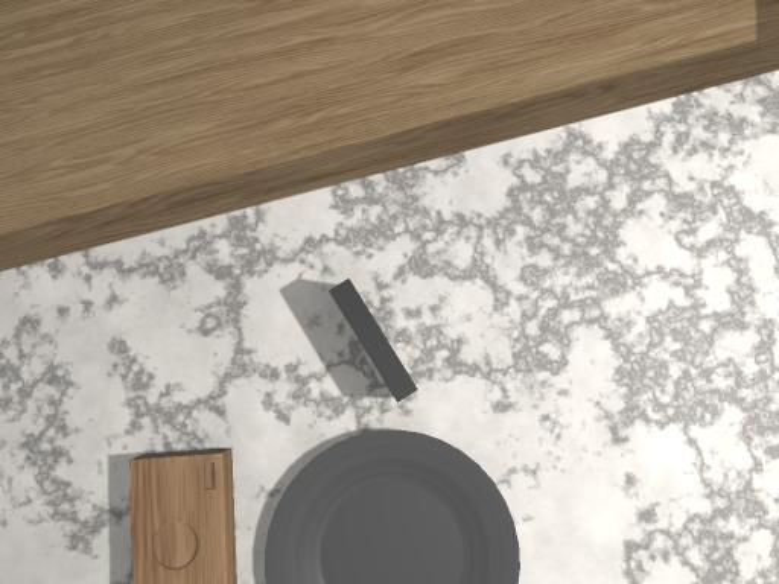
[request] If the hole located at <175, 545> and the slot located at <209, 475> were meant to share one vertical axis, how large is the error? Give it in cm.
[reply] 7.3
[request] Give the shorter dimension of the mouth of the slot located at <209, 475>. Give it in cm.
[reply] 1.1
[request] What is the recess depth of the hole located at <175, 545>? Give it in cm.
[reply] 0.4
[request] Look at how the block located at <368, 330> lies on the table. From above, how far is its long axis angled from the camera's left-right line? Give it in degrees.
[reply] 58
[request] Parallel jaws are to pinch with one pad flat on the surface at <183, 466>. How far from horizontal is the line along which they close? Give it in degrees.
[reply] 90
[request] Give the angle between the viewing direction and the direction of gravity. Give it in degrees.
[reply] 6
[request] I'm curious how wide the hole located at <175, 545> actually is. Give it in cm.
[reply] 4.6
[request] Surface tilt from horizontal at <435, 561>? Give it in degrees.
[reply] 0
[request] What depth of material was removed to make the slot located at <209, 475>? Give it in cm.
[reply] 0.4
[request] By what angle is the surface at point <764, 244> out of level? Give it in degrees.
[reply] 0
